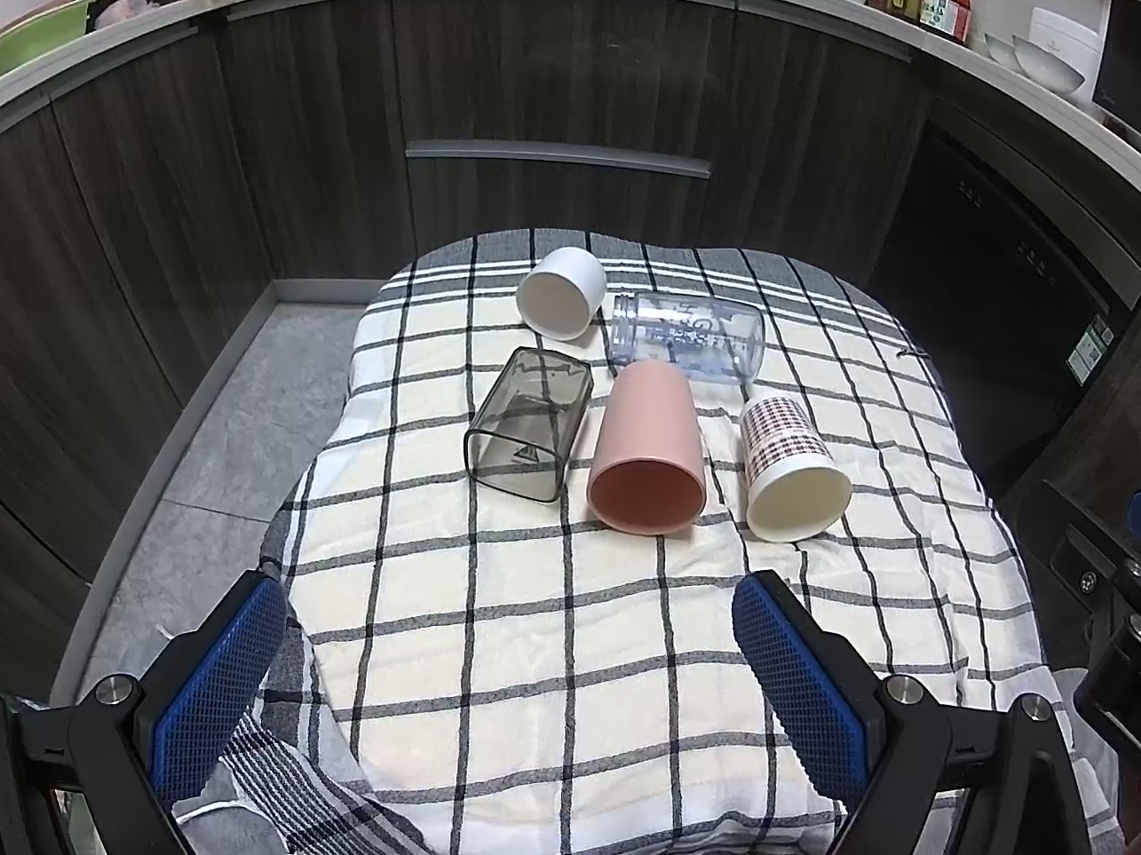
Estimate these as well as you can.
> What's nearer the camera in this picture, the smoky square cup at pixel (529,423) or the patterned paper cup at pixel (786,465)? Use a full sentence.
Weighing the smoky square cup at pixel (529,423) against the patterned paper cup at pixel (786,465) for camera distance, the nearer is the patterned paper cup.
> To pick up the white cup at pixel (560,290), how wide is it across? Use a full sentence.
The true width of the white cup at pixel (560,290) is 6.7 centimetres.
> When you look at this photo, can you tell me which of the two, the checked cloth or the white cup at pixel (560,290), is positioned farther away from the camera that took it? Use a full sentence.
Of the checked cloth and the white cup at pixel (560,290), the one with the larger depth is the white cup.
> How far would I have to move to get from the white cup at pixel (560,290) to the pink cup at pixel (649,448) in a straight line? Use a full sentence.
Going straight from the white cup at pixel (560,290) to the pink cup at pixel (649,448) covers 18.8 centimetres.
